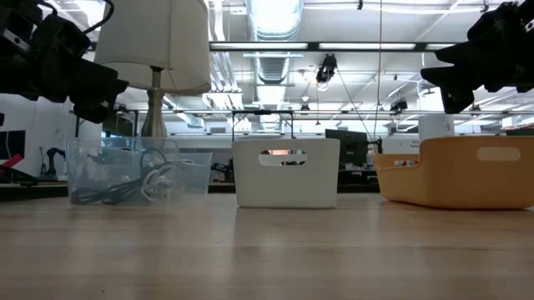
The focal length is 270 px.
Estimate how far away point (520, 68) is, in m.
0.339
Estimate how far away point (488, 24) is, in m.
0.381
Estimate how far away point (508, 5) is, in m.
0.355
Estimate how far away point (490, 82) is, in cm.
38.2
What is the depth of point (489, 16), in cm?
37.7
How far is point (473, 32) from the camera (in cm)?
40.6
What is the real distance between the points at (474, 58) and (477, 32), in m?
0.104
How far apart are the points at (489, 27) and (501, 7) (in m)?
0.027
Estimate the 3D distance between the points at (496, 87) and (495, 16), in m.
0.097
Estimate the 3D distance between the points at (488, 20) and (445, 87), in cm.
10.6
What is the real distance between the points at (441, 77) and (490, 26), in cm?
9.3
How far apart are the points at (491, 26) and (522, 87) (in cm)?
9.6
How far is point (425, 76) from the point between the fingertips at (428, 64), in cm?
1.9
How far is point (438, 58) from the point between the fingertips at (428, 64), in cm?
2.1
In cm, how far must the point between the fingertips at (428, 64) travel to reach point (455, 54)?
3.3
